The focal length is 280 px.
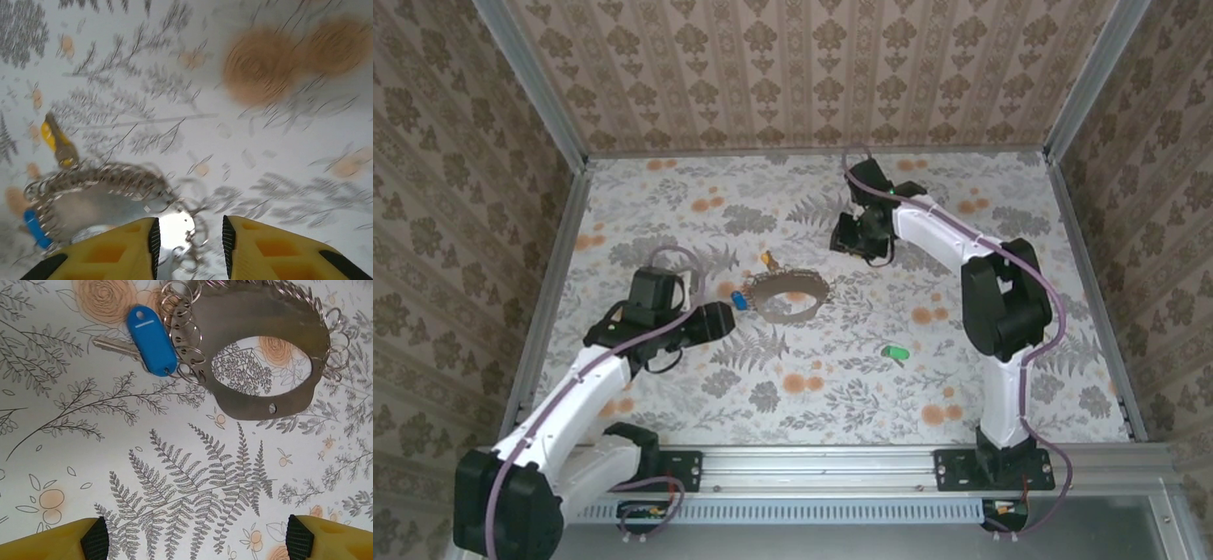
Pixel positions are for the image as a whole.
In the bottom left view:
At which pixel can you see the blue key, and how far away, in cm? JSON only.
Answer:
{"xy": [152, 342], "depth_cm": 18.9}

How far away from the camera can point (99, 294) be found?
7.12 inches

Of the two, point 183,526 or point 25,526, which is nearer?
point 25,526

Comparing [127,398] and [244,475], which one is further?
[244,475]

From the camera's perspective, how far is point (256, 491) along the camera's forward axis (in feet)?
0.751

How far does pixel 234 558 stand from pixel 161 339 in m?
0.171

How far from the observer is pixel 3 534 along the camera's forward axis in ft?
0.490

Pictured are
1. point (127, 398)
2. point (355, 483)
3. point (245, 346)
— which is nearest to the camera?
point (127, 398)

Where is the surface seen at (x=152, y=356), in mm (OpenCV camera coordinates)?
(-23, -42, 189)

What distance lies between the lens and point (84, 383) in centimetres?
17.3

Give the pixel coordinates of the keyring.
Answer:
(270,312)

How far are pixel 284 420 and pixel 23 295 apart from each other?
0.689 ft

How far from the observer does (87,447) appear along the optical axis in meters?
0.172

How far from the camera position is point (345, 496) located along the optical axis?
28.1 centimetres

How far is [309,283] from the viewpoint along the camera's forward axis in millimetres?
275

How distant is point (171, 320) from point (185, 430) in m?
0.078

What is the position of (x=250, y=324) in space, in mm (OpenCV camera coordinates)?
(53, -79, 235)

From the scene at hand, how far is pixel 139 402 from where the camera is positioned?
18.8cm

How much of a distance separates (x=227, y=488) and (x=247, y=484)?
0.063ft
